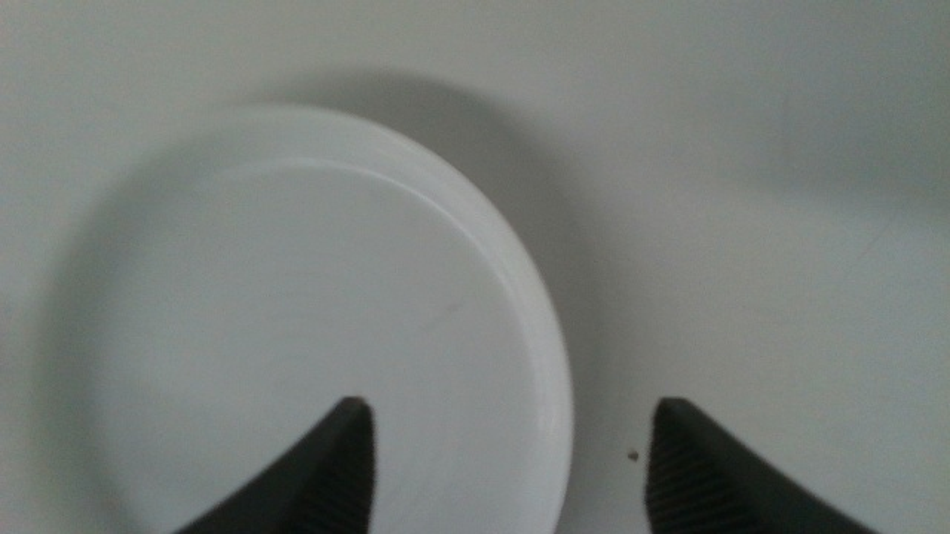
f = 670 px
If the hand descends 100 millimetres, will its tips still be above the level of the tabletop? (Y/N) N.
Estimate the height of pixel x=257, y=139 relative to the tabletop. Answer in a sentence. Its height is 0 millimetres.
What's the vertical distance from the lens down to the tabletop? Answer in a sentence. The camera is at 203 millimetres.
